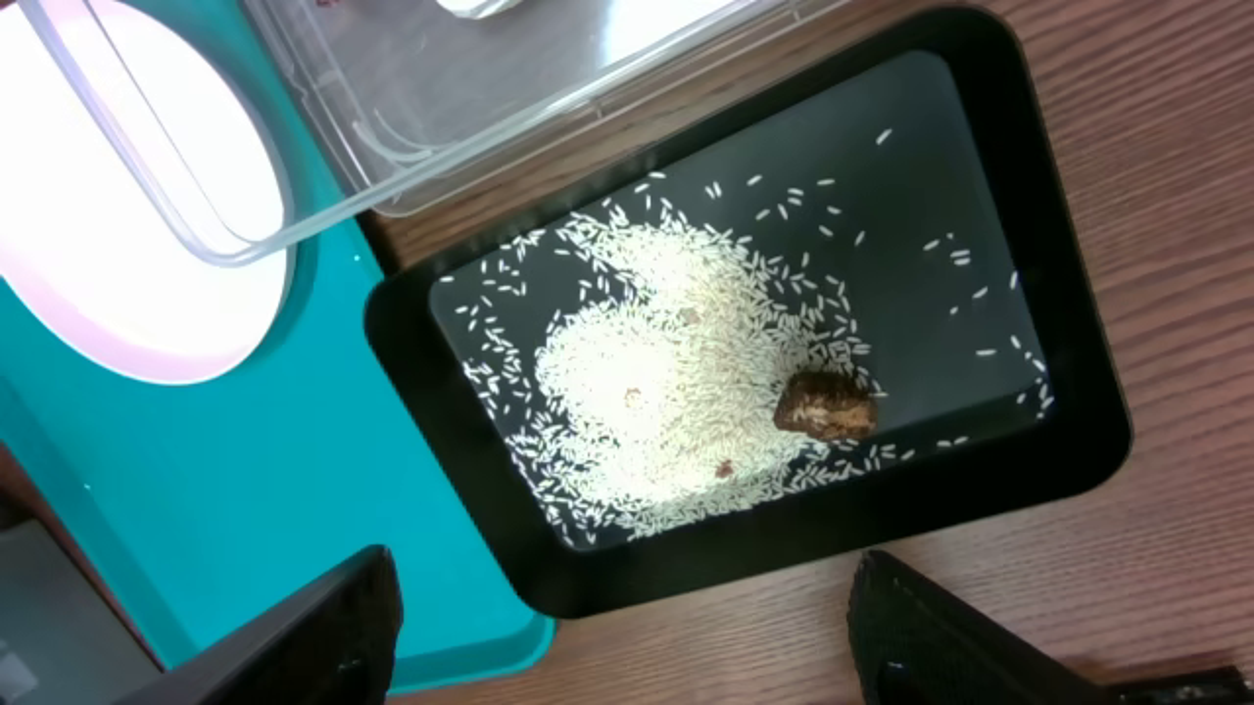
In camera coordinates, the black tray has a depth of 9.7 inches.
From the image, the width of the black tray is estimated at 10.8 inches.
